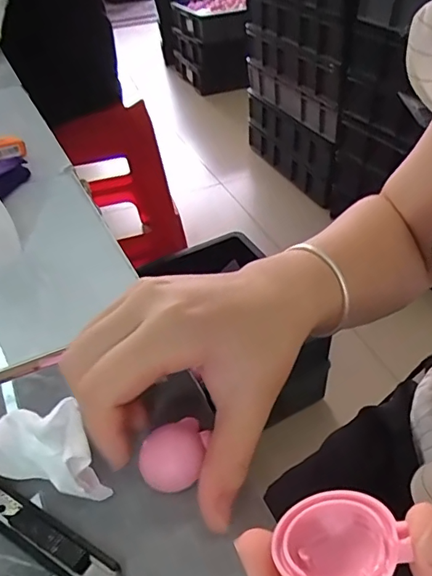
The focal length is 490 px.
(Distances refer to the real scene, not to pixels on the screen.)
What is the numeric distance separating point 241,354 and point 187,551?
8.0 centimetres

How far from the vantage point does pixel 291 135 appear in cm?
189.0

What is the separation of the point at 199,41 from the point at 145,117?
153.1 cm

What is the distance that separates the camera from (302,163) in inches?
74.91

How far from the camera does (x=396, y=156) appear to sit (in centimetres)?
152.6

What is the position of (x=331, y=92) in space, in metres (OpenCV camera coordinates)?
(0.358, -0.590, 1.566)

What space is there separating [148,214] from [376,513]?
1.600 meters

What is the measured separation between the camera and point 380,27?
4.299 ft

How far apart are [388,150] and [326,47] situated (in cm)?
35.7

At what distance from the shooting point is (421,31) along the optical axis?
269 mm

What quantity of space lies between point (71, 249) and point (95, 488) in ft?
0.594

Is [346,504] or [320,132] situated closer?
[346,504]

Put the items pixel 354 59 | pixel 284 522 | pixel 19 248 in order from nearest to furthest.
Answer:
pixel 284 522
pixel 19 248
pixel 354 59

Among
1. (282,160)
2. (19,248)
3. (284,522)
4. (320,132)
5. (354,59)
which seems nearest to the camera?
(284,522)

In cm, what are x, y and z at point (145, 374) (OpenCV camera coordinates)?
(-2.7, 3.4, 18.9)

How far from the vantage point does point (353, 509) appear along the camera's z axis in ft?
0.393

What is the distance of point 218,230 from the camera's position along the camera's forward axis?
221.9cm

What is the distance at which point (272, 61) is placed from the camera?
6.182 ft

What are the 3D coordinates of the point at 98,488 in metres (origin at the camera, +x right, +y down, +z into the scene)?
(-0.049, 0.084, 0.200)

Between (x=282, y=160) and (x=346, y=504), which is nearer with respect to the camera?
(x=346, y=504)

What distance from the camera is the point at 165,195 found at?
1.635 metres

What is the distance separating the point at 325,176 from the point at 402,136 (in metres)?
0.322

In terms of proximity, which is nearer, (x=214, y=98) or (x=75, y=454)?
(x=75, y=454)
